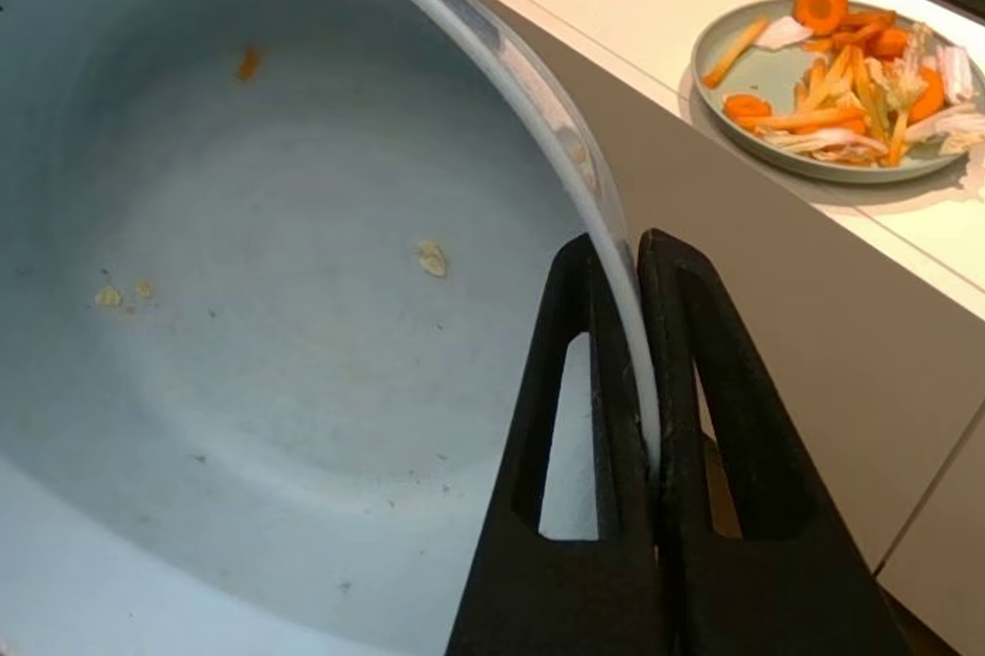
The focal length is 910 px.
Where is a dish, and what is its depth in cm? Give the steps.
Location: (784, 86)
Edges: (703, 32), (974, 147)
Size in the image = sqrt((974 - 703)^2 + (147 - 32)^2) = 294 px
True size ≈ 19.9 cm
Depth = focal length * true size / size in the image = 910 * 19.9 / 294 = 61.6 cm
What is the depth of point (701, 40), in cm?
63.3
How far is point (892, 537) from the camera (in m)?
0.673
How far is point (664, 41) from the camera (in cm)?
67.8
